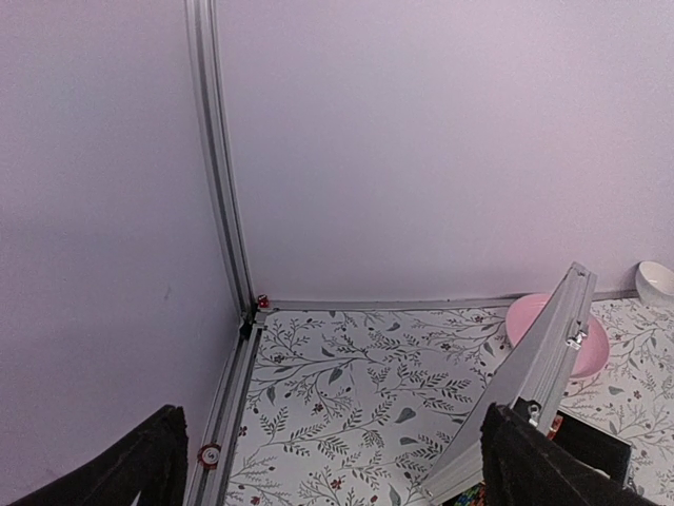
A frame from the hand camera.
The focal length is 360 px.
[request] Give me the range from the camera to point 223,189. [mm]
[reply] roughly 516 mm
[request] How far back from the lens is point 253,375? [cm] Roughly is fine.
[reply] roughly 50 cm
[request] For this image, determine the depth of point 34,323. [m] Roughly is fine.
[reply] roughly 0.18 m
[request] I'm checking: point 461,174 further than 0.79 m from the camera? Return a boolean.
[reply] false
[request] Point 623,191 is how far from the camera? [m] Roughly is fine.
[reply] roughly 0.50 m
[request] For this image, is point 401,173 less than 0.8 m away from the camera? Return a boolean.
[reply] true
